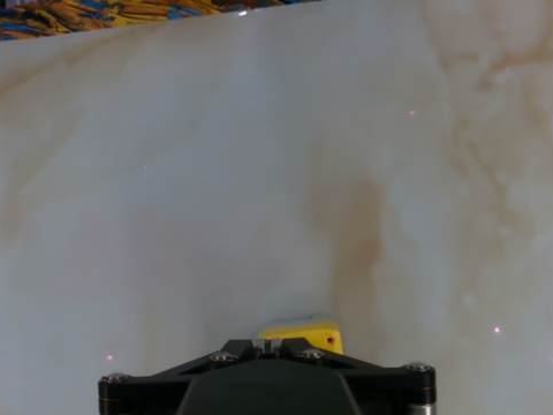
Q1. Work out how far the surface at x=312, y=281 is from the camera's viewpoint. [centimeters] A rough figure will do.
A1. 48

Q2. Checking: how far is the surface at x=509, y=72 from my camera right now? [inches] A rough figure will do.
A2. 19

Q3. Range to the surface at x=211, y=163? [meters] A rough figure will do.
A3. 0.49

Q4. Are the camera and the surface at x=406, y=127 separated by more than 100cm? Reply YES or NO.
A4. NO

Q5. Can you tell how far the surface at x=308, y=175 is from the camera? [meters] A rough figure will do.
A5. 0.48

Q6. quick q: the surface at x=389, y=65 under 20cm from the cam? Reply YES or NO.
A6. NO

